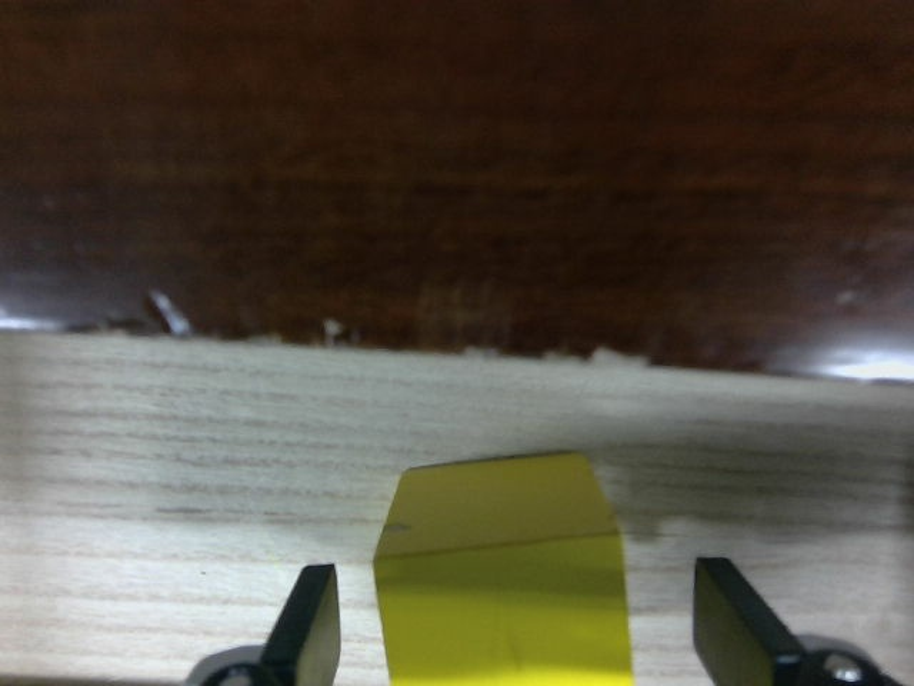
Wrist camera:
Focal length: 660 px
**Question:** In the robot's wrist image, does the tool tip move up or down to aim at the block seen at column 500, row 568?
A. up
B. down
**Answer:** A

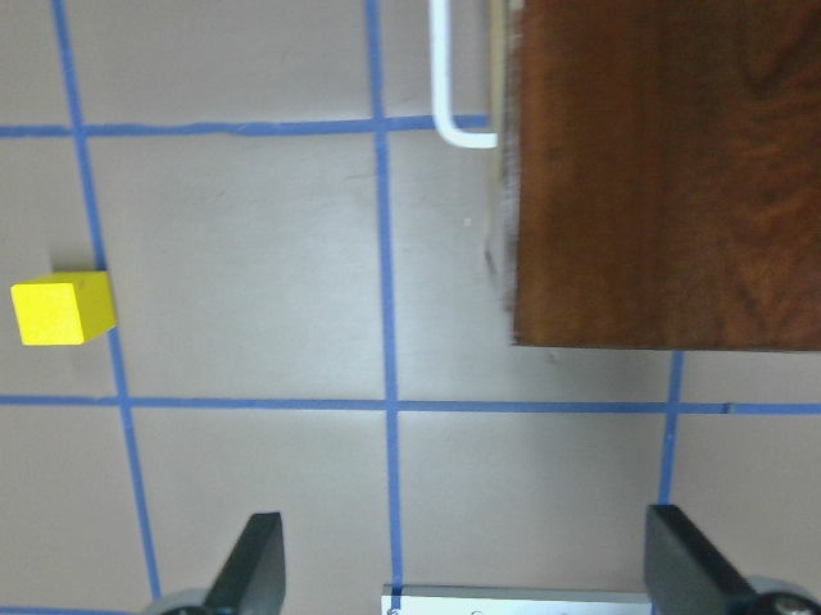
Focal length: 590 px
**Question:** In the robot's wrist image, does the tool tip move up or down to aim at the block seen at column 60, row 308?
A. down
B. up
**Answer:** B

